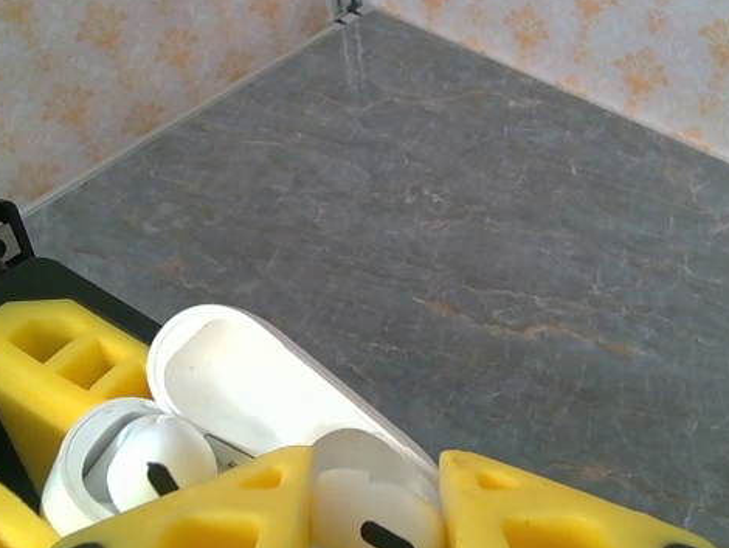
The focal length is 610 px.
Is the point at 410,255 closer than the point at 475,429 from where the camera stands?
No

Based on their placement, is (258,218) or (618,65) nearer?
(258,218)

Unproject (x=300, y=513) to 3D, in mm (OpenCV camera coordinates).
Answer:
(-7, 28, 71)

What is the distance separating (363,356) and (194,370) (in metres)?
0.38

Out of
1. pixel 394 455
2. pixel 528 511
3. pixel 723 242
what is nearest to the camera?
pixel 528 511

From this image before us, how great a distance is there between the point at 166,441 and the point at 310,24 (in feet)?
2.78

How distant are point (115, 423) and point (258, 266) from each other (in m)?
0.45

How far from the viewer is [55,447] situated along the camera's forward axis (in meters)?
0.12

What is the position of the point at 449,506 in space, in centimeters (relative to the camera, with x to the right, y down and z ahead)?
(1.1, 3.0, 8.0)

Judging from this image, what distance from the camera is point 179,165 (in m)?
0.64

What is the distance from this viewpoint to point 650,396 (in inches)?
16.89

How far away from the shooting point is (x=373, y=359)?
470 mm

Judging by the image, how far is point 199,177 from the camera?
620 millimetres

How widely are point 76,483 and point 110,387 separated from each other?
0.090ft

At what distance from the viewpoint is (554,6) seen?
24.81 inches

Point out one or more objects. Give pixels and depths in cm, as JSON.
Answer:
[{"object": "seated earbud", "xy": [152, 463], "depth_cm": 8.8}, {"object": "open lid", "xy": [259, 382], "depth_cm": 10.2}]

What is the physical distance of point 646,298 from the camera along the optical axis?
479mm

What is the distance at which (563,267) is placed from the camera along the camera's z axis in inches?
19.89
